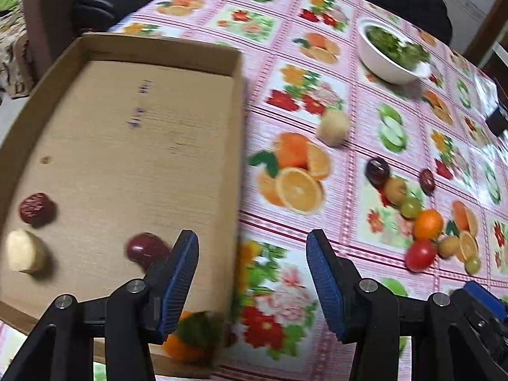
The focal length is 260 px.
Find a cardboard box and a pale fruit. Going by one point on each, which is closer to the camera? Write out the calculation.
Cardboard box: pixel (130, 133), depth ≈ 22.0 cm
Pale fruit: pixel (333, 128), depth ≈ 24.8 cm
Depths: 22.0 < 24.8
Answer: cardboard box
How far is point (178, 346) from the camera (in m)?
0.116
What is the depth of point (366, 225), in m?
0.225
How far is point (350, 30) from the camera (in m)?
0.413
